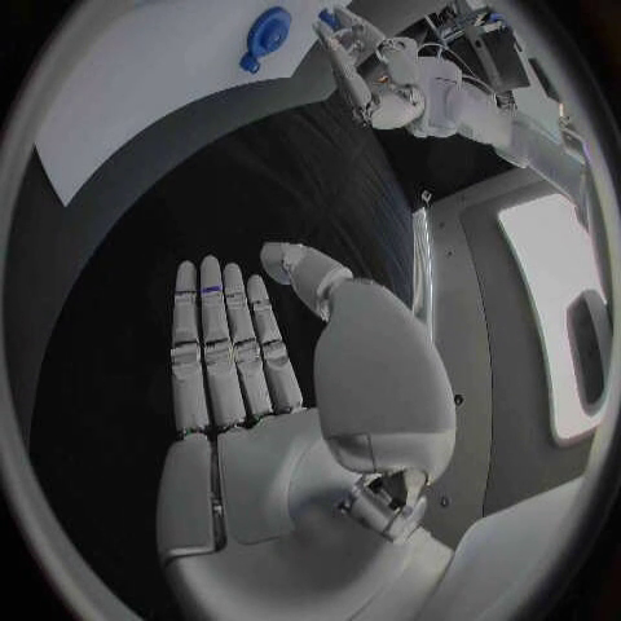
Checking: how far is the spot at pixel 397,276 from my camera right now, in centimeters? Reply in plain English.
The spot at pixel 397,276 sits 163.3 cm from the camera.
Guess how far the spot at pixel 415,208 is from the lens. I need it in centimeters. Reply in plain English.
From the viewpoint of this photo, the spot at pixel 415,208 is 255.3 cm away.
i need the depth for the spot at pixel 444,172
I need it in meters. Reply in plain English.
The spot at pixel 444,172 lies at roughly 1.792 m from the camera.
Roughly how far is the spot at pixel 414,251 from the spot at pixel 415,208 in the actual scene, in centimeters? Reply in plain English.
Straight-line distance, the spot at pixel 414,251 to the spot at pixel 415,208: 88.0 cm.
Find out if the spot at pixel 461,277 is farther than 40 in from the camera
yes
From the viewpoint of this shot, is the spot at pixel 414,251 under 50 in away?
no
